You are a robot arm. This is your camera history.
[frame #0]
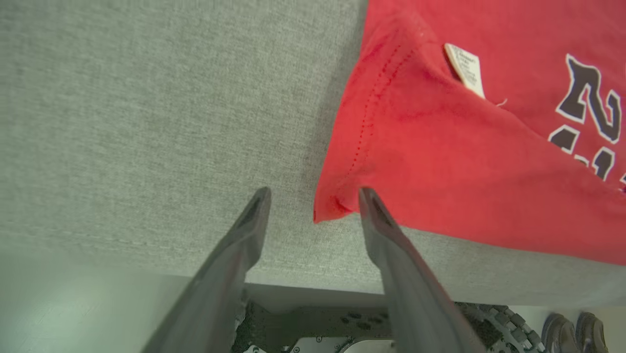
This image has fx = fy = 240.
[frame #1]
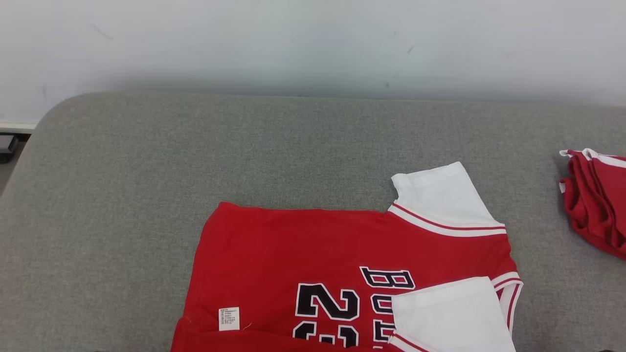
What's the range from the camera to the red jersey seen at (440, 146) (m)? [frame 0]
0.121 m

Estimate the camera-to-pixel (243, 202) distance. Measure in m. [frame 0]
0.115 m

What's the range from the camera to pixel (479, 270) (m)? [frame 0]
0.156 m

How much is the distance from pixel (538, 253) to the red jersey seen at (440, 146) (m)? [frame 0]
0.130 m

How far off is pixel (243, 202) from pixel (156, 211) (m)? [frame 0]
0.039 m

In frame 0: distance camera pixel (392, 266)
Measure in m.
0.072 m

